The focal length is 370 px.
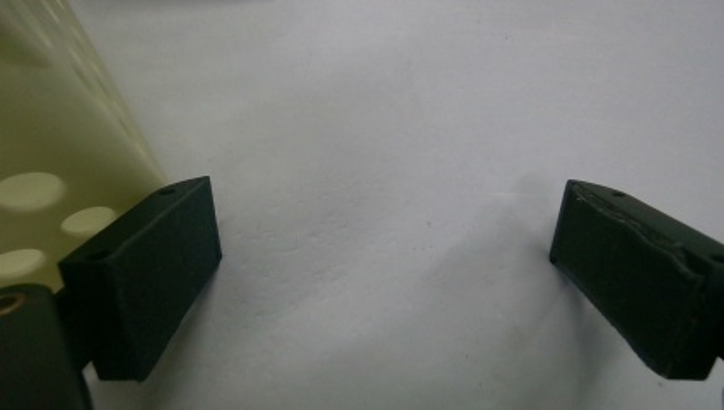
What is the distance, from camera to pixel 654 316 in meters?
0.062

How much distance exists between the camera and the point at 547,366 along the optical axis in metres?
0.088

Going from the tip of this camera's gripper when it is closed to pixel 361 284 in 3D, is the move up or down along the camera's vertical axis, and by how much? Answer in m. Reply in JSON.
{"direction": "down", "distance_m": 0.018}

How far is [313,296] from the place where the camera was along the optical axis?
94 millimetres

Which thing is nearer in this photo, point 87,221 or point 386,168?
point 87,221

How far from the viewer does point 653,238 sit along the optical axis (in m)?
0.063

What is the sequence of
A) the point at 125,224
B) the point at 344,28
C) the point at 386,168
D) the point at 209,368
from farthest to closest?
the point at 344,28 > the point at 386,168 > the point at 209,368 > the point at 125,224

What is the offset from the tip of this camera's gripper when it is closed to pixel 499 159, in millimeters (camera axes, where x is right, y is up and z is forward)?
(32, 16, 0)

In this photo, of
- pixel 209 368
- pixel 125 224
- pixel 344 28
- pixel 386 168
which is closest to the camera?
pixel 125 224

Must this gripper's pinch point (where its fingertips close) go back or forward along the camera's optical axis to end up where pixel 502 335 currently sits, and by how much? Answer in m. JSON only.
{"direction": "back", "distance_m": 0.021}

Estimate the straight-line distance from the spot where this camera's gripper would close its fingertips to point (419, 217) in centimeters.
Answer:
1.0

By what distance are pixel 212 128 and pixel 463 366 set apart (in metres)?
0.097

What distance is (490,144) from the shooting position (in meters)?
0.114

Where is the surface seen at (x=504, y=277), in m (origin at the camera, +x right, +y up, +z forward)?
(0.037, -0.019, 0.097)

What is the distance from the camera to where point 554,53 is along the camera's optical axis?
13.1 cm

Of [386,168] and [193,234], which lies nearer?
[193,234]

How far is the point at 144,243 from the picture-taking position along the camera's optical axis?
6.3 cm

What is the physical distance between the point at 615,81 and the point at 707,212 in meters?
0.051

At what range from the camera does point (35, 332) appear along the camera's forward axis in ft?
0.160

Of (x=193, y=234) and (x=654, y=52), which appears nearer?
(x=193, y=234)

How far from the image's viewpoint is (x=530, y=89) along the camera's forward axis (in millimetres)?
124

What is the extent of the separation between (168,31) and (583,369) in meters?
0.163

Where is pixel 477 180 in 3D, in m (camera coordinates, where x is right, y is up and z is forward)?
(0.034, 0.007, 0.109)

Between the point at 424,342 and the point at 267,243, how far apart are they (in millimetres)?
48

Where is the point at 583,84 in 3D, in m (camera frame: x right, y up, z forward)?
(0.075, 0.041, 0.126)

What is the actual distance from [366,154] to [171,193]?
55 mm

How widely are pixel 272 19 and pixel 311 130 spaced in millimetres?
51
